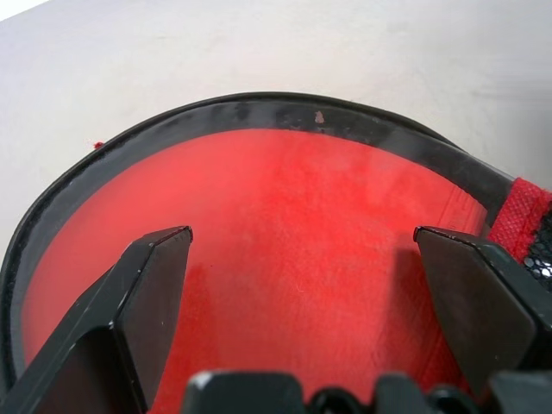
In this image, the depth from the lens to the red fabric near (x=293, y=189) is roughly 13.1 cm.
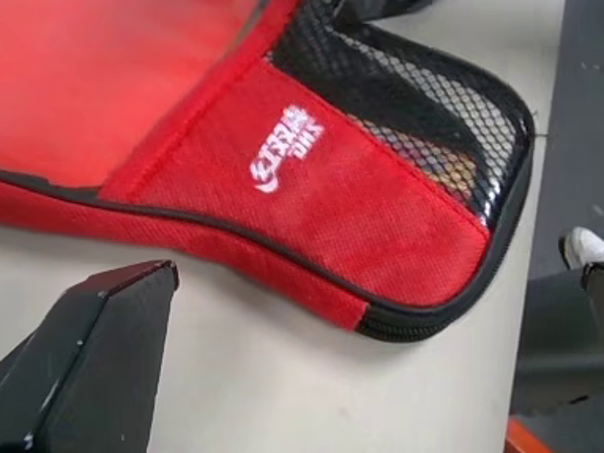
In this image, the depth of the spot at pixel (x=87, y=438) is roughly 6.8 cm.
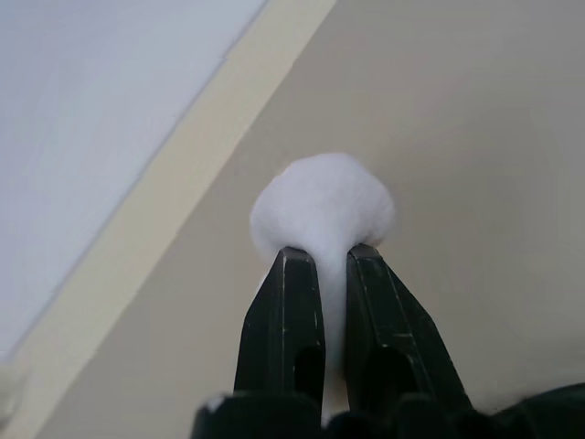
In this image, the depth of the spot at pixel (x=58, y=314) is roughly 50.6 cm.
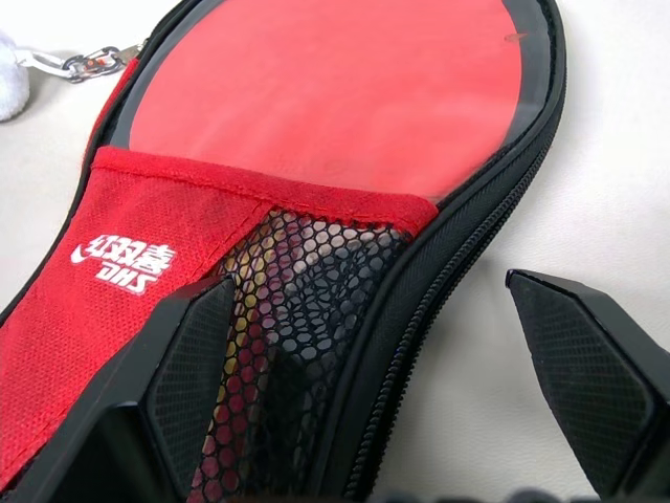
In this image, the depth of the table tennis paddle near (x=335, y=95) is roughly 13.9 cm.
